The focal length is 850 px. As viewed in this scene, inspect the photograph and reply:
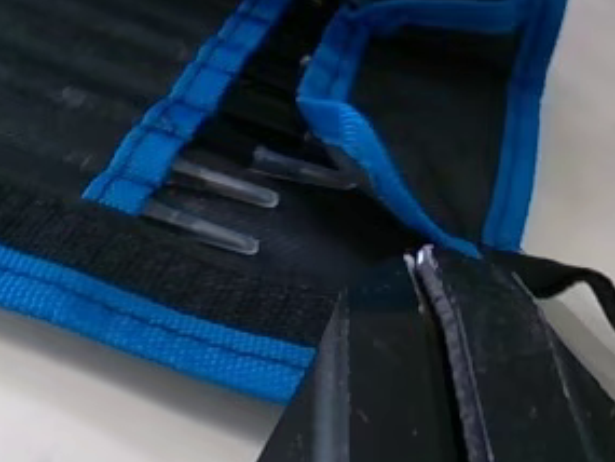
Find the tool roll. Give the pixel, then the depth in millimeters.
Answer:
[83, 134], 183 millimeters

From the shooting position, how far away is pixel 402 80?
0.229 m

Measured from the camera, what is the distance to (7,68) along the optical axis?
0.192m

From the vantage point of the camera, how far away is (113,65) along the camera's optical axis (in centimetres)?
20.2

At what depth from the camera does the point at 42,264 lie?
0.520 ft

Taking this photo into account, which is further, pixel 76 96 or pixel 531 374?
pixel 76 96

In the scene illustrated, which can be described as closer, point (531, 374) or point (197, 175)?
point (531, 374)

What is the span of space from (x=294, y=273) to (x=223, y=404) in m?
0.032

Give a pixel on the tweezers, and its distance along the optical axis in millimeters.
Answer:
(231, 188), 183 millimeters

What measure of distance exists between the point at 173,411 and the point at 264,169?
6.1 centimetres

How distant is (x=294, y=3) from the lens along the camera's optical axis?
235 millimetres

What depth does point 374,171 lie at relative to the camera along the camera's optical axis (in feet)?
0.582

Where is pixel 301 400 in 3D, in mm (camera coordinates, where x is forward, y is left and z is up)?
(70, 1, -14)

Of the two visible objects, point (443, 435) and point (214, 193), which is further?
point (214, 193)

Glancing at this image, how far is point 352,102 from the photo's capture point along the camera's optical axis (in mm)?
218

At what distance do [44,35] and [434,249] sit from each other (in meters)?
0.145

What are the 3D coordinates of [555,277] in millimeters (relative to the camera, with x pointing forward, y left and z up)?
(190, -56, -10)

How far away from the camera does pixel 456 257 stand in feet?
0.289

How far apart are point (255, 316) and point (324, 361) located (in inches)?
3.61
